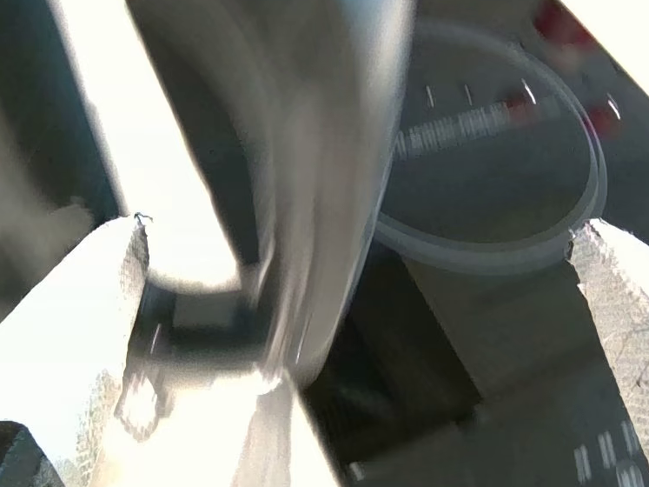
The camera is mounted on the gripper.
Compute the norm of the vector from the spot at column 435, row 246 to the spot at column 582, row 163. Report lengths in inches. 5
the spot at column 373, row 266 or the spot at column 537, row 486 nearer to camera spot at column 537, row 486
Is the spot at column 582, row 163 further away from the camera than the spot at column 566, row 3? no
